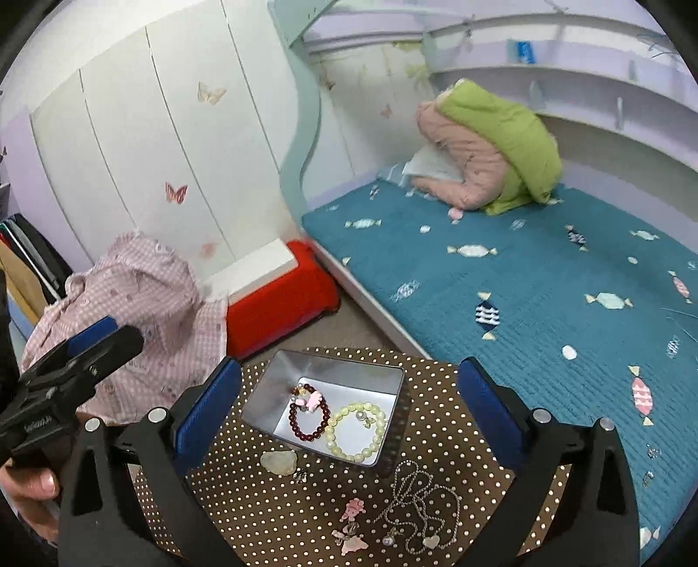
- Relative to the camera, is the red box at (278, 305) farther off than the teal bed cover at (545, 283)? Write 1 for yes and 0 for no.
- 1
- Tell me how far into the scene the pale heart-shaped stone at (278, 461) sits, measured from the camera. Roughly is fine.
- 24 cm or so.
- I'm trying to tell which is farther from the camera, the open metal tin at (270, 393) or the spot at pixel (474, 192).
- The spot at pixel (474, 192), I'd say.
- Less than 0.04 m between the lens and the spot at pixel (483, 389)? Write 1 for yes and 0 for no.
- 0
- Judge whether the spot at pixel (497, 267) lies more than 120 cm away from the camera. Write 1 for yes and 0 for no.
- 0
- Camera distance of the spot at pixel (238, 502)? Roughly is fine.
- About 21 cm.
